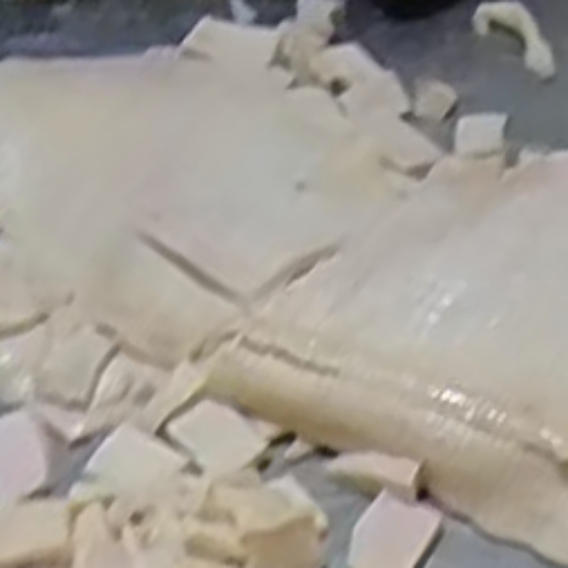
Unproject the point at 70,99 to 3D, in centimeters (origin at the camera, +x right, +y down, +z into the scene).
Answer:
(-12.2, -10.6, 80.8)

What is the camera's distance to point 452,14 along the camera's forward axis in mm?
890

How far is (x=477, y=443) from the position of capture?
61.1 cm

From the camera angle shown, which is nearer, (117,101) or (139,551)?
(139,551)

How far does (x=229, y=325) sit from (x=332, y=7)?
0.31 meters

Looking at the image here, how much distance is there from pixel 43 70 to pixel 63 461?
10.80 inches

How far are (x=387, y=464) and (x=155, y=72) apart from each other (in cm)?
31.9

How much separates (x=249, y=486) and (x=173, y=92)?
293 millimetres

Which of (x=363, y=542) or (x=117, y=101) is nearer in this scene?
(x=363, y=542)

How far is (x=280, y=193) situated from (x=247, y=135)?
0.233 ft

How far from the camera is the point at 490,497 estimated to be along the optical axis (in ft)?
1.99

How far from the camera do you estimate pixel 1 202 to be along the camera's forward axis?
0.77 m

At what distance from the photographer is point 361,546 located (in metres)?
0.59

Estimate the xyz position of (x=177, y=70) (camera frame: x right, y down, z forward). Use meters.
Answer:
(-0.063, -0.128, 0.840)

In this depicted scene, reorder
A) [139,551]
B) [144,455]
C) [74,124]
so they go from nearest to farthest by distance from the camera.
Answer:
[139,551]
[144,455]
[74,124]

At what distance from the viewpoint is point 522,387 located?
616 mm

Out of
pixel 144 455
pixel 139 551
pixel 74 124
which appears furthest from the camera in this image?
pixel 74 124

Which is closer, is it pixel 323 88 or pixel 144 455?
pixel 144 455

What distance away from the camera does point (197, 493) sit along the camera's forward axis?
59.5cm

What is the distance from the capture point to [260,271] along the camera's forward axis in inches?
26.58

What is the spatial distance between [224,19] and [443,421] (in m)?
0.39

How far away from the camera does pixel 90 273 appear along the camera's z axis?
2.365 feet

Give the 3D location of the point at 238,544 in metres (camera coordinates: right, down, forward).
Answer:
(-0.019, 0.107, 0.581)
